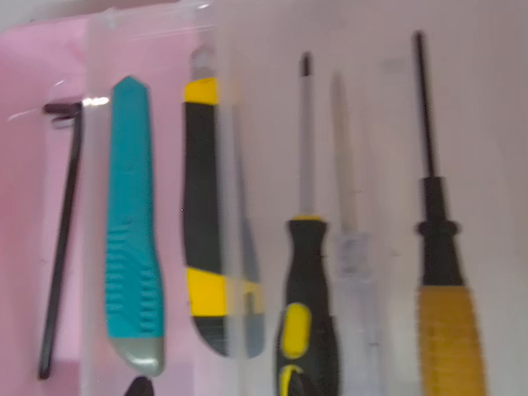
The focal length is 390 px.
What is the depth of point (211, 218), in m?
0.206
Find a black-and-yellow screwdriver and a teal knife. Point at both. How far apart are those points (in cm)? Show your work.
Black-and-yellow screwdriver: at (304, 343), depth ≈ 15.2 cm
Teal knife: at (133, 280), depth ≈ 21.3 cm
Gap across the image ≈ 7.9 cm
Depth gap = 21.3 - 15.2 = 6.1 cm
Distance = √(gap across the image² + depth gap²) = √(7.9² + 6.1²) = 10.0 cm
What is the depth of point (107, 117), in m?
0.239
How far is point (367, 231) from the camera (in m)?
0.168
